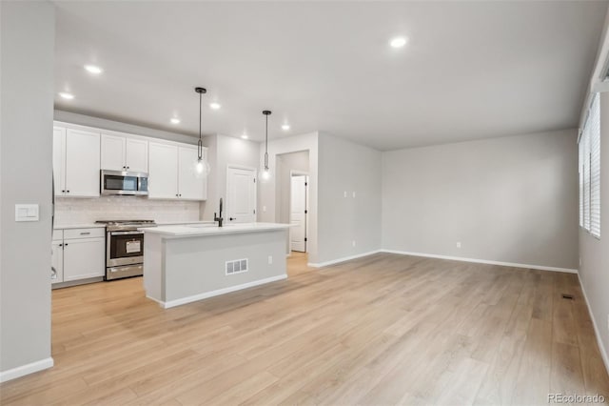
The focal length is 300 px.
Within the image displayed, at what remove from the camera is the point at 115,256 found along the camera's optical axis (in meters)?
4.96

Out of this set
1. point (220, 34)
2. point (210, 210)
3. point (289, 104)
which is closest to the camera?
point (220, 34)

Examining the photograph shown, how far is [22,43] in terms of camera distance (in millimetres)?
2129

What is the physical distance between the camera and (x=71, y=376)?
2.15 m

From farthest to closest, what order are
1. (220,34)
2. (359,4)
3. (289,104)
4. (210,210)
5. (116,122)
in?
(210,210) → (116,122) → (289,104) → (220,34) → (359,4)

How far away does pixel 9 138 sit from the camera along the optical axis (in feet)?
6.86

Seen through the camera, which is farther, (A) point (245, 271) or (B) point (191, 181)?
(B) point (191, 181)

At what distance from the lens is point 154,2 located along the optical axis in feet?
7.33

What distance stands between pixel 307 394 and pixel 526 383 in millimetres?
1524

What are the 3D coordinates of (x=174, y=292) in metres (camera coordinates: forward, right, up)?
(3.65, -1.56, -1.07)

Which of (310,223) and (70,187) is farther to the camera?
(310,223)

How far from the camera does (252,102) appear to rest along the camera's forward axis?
4.37m

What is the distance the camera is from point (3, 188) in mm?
2062

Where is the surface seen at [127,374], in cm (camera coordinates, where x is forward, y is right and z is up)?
(219, -127, -123)

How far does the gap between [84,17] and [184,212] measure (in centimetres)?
441

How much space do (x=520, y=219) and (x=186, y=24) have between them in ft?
21.7

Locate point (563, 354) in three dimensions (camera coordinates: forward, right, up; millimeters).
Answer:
(2523, 2148, -1249)

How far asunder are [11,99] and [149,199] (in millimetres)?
3927

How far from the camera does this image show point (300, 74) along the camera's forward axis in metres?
3.44

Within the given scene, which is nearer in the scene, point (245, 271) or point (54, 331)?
point (54, 331)

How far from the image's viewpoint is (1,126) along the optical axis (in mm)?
2051

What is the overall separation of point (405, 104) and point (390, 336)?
316 centimetres

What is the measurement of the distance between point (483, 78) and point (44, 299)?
4.66m
